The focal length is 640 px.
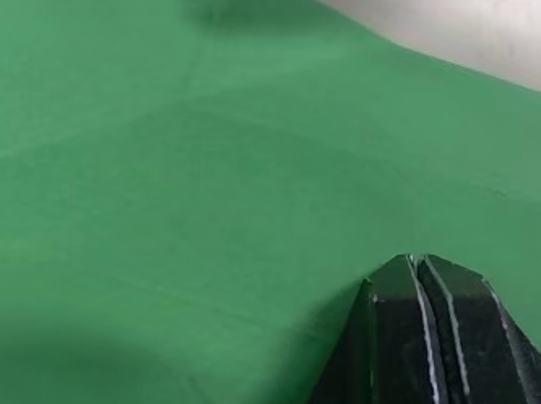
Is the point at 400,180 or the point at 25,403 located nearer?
the point at 25,403

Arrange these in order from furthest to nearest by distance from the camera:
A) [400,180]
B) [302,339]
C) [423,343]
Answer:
[400,180] > [302,339] > [423,343]

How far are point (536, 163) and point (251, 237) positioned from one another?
0.056 metres

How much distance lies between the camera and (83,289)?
0.309 ft

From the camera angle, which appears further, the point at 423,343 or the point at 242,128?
the point at 242,128

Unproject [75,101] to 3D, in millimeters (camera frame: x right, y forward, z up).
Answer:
(-32, 114, 17)

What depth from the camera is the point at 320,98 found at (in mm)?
123

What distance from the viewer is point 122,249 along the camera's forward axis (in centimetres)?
9.9

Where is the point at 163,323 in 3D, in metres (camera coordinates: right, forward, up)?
(-0.015, 0.092, -0.017)

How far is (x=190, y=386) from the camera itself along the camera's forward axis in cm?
8.6

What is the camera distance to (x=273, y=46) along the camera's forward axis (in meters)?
0.133

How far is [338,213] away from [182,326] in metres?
0.032

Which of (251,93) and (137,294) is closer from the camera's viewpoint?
(137,294)

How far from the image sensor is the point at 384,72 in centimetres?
12.9

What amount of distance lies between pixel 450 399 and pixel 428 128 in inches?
2.67

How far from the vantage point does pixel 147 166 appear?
0.358 feet

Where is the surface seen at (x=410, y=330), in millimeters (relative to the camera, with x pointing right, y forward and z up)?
(15, 68, -14)

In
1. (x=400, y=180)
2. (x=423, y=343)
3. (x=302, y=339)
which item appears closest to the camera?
(x=423, y=343)

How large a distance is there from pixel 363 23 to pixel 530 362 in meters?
0.092

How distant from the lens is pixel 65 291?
0.094 meters

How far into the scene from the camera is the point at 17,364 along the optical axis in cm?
8.7

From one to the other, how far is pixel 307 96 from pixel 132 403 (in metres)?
0.065
